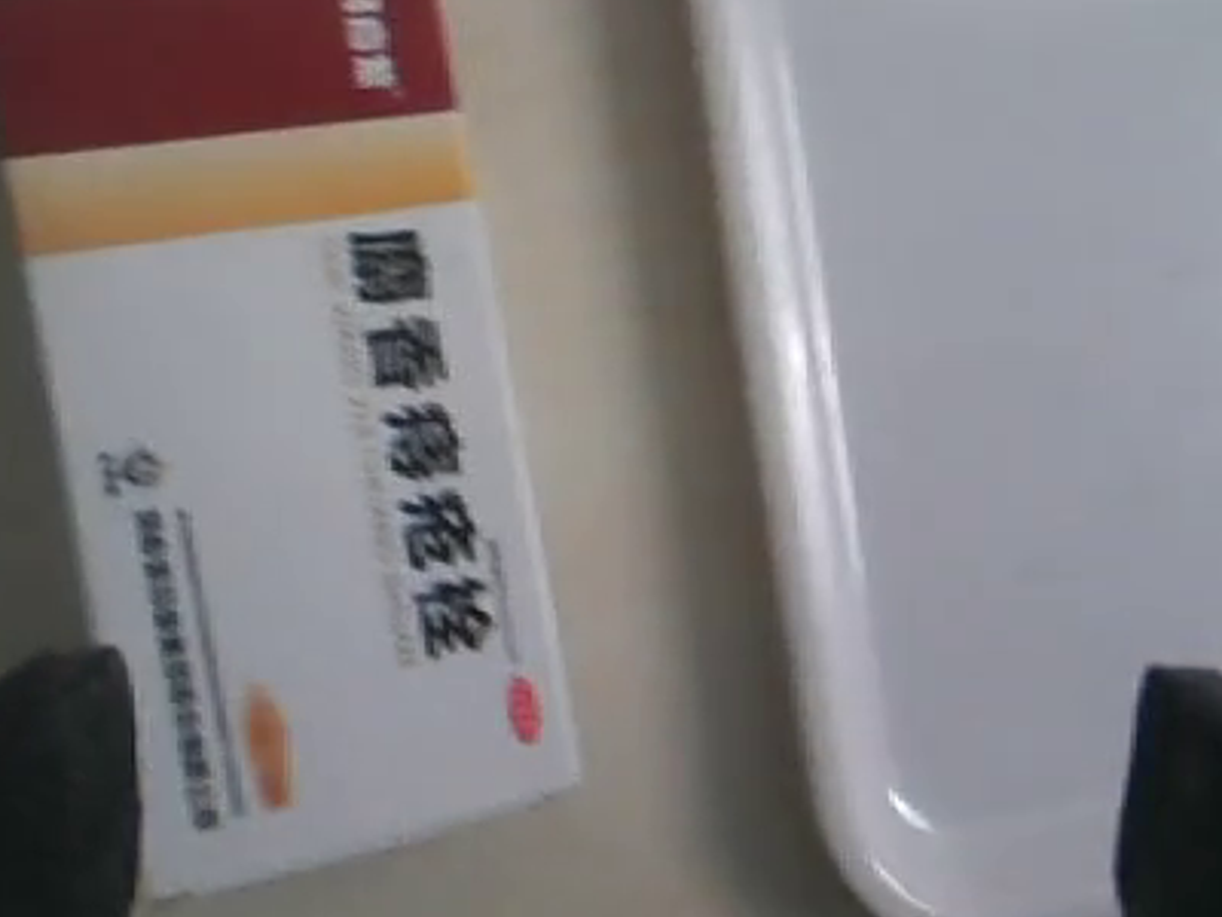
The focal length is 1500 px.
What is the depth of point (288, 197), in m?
0.195
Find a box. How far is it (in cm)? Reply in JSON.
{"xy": [230, 129], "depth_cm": 19.3}
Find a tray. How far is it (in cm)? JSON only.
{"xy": [1168, 90], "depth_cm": 27.1}
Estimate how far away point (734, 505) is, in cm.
24.7
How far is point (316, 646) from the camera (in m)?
0.197
